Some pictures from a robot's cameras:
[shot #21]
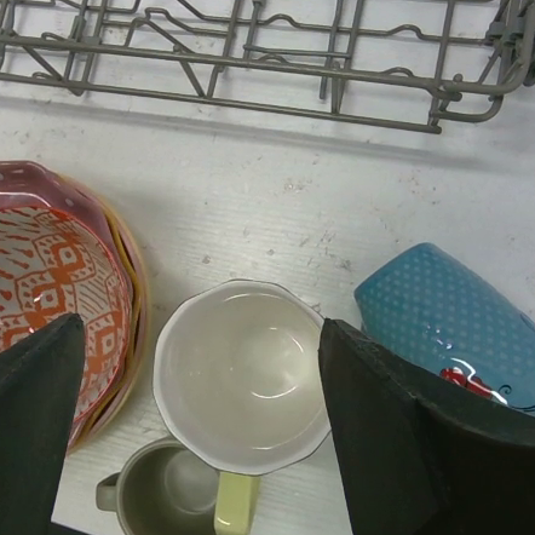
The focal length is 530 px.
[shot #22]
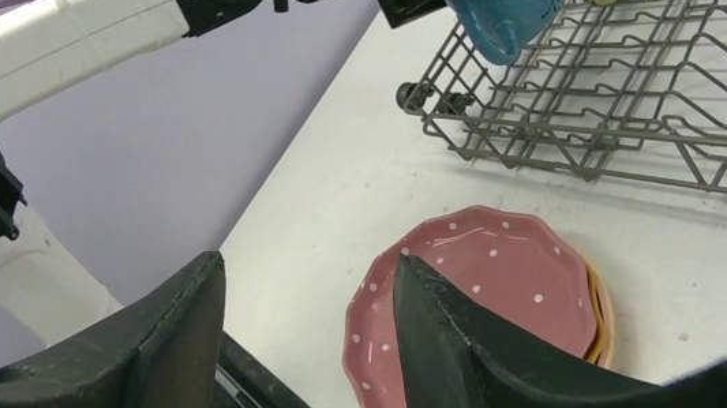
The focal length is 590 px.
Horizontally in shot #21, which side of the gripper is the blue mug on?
right
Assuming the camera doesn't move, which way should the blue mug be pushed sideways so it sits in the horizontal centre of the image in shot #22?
left
